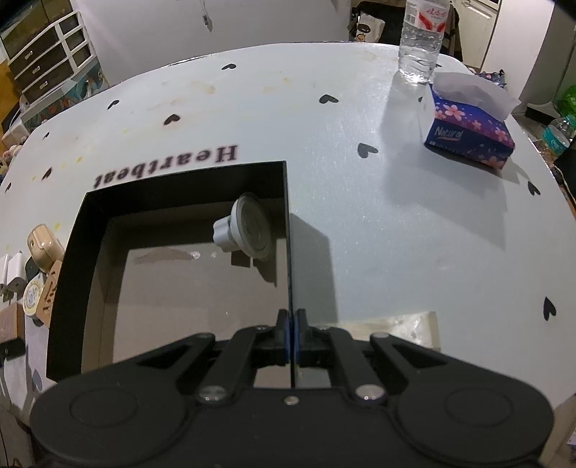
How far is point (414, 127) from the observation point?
0.308 meters

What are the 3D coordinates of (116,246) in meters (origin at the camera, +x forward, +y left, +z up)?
(0.246, 0.193, 0.003)

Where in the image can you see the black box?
[284,230]

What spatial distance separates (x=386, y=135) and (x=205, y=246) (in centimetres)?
25.0

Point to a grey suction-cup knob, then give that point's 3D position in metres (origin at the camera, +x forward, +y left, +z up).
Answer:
[247,230], at (0.202, 0.035, 0.014)

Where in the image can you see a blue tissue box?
(470,126)

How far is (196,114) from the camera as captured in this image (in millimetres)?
345

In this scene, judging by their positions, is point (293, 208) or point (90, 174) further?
point (90, 174)

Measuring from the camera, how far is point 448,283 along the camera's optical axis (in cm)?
21.4

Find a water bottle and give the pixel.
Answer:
(421, 40)

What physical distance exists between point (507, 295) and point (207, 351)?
27.2 centimetres

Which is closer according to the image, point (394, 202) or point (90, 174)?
point (394, 202)

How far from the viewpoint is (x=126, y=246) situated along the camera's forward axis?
0.247 metres

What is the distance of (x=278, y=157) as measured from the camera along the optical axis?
28.9 cm

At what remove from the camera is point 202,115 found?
341mm

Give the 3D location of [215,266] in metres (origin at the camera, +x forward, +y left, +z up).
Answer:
(0.232, 0.070, -0.016)

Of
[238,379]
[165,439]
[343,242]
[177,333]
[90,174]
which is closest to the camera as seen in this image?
[165,439]

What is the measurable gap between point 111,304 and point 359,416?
0.858 feet

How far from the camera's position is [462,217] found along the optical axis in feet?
0.798

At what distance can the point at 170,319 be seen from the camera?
212 millimetres

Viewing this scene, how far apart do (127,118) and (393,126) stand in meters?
0.434
